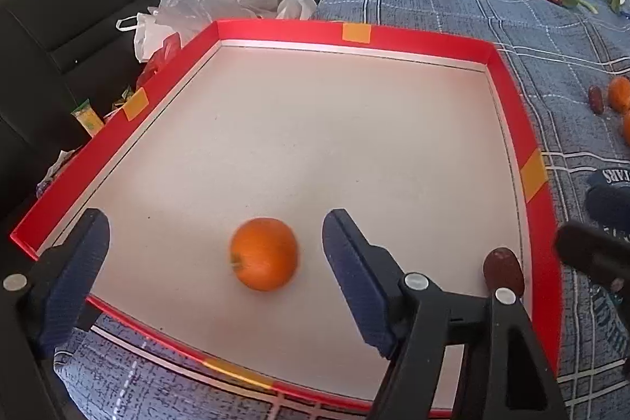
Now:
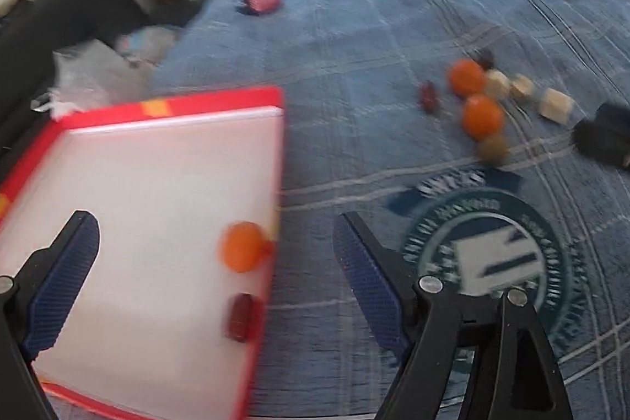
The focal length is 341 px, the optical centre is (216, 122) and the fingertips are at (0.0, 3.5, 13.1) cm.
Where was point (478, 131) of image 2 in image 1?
out of view
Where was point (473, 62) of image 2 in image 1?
[627, 81]
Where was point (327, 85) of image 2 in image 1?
[511, 62]
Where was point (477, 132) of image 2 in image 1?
out of view
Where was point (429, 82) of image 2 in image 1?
[595, 87]
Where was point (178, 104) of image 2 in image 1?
[379, 35]
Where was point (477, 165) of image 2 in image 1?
out of view
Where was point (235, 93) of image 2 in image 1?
[445, 38]
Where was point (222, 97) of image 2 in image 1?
[431, 40]
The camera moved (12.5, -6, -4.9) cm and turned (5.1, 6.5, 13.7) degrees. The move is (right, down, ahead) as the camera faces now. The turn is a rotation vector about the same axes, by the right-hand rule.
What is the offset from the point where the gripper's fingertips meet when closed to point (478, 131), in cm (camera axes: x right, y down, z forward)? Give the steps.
Match in image 1: out of view, so can't triangulate
Depth by eye ≈ 18.2 cm
Right of the camera ≈ 18.0 cm
Down from the camera ≈ 0.6 cm
Offset = (right, down, depth) − fingertips = (18.0, 0.6, 18.2) − (0.0, 3.5, 13.1) = (18.0, -2.9, 5.1) cm
Would closing now pinch that exact spot? no
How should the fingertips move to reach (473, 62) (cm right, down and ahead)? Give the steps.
Match in image 1: (627, 81)
Lens distortion: too large to triangulate
Depth by eye ≈ 21.5 cm
Right of the camera ≈ 20.9 cm
Down from the camera ≈ -4.9 cm
Offset = (right, down, depth) − fingertips = (20.9, -4.9, 21.5) − (0.0, 3.5, 13.1) = (20.9, -8.4, 8.4) cm
Would closing now pinch that exact spot? no
